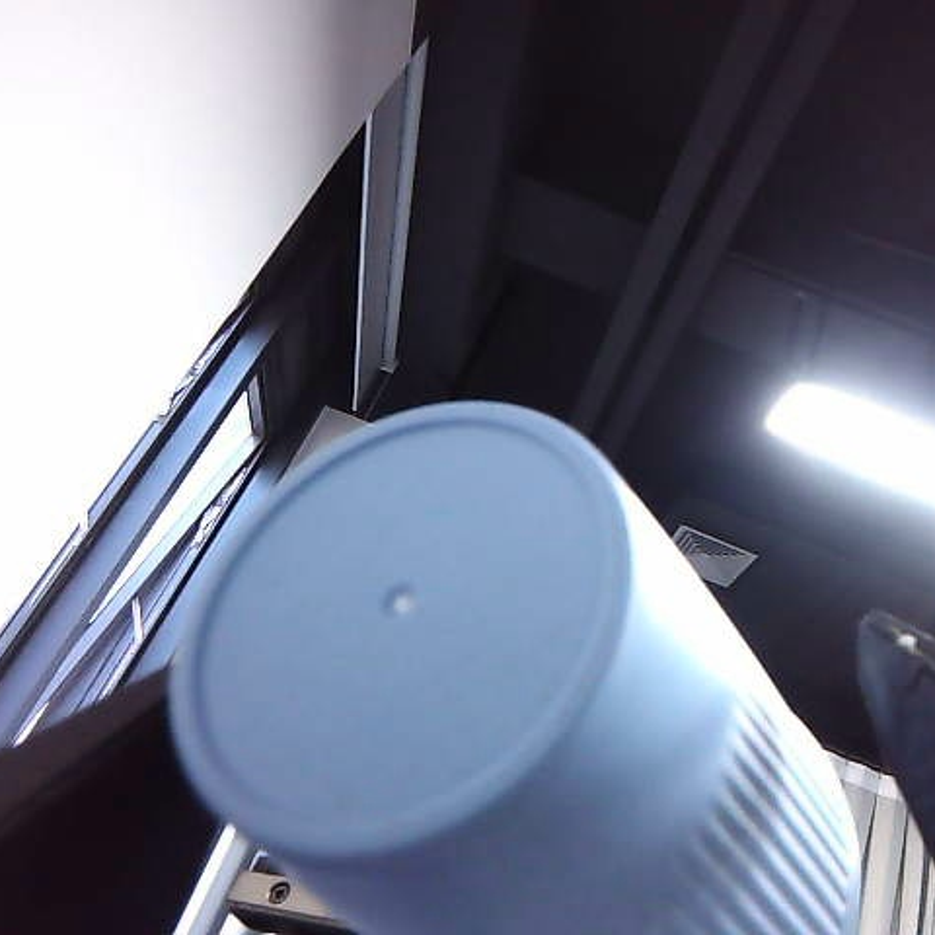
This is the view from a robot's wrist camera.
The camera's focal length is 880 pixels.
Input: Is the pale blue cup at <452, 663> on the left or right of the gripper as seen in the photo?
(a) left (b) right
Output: (a)
